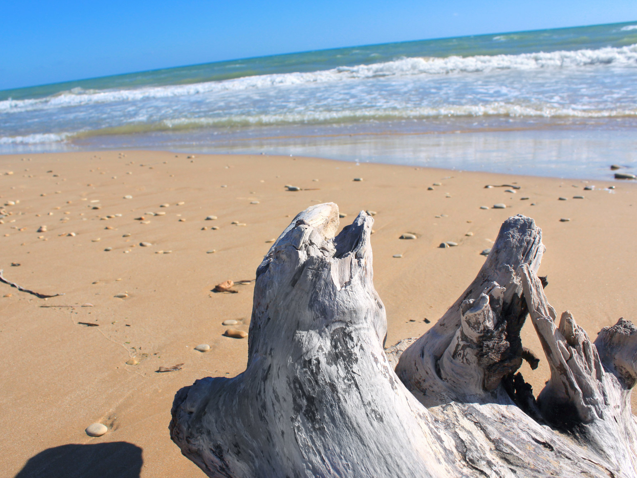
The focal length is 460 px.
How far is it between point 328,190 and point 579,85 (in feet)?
43.4

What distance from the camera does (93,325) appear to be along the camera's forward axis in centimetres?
324

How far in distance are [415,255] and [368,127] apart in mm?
9199

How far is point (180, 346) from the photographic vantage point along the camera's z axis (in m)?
2.97

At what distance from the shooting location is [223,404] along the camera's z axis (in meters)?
1.67

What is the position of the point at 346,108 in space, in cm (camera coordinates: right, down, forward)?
(92, -433, 1526)

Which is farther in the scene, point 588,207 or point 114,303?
point 588,207

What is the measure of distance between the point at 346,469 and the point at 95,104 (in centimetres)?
2693

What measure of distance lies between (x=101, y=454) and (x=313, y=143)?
947 cm

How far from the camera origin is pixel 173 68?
66.4 metres

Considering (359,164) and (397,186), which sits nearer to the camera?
(397,186)

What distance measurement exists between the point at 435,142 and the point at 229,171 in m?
4.65

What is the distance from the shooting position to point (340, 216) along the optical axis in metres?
5.42

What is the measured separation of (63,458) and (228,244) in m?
2.82

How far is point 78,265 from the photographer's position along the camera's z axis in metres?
4.34

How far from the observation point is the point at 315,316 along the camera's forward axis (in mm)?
1585

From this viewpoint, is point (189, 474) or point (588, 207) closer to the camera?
point (189, 474)

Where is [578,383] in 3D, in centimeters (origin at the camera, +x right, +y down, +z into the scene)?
(101, 56, 179)

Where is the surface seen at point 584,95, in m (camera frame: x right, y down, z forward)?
(7.95, -4.29, 13.77)

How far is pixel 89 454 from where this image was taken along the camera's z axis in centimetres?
211

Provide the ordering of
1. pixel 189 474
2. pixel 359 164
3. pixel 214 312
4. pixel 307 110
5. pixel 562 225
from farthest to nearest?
pixel 307 110, pixel 359 164, pixel 562 225, pixel 214 312, pixel 189 474

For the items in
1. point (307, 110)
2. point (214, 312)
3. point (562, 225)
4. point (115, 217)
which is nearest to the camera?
point (214, 312)

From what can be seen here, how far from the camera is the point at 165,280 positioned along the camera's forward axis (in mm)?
3959
